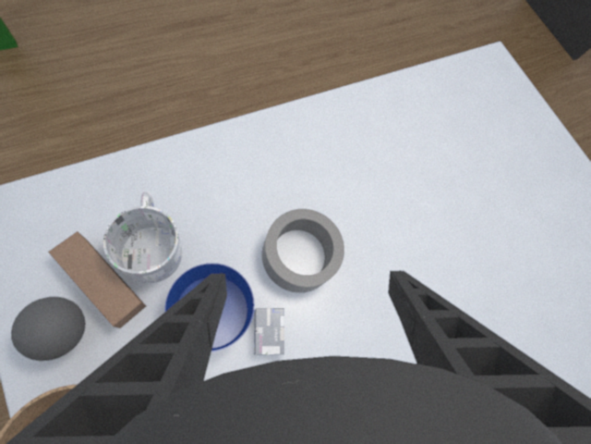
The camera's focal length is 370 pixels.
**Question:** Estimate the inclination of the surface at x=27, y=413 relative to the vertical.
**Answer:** 3°

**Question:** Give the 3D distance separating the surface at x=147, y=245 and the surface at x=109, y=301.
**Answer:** 3.4 in

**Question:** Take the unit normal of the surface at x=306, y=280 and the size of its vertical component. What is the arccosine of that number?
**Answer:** 0°

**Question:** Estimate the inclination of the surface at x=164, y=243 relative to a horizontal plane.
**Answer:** 0°

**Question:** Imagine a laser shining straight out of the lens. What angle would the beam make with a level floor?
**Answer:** 67°

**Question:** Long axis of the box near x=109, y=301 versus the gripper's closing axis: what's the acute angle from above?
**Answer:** 45°

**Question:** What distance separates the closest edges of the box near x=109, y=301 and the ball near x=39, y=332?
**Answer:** 0.5 in

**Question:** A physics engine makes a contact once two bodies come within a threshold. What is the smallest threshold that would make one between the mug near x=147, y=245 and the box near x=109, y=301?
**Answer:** 0.3 in

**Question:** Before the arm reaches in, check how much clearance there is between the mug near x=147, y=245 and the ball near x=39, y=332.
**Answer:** 2.3 in

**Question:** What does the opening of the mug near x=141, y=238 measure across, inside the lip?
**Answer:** 3.0 in

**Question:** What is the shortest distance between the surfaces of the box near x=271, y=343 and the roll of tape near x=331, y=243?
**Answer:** 1.1 in

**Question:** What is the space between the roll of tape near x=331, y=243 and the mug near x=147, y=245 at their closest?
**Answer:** 4.1 in

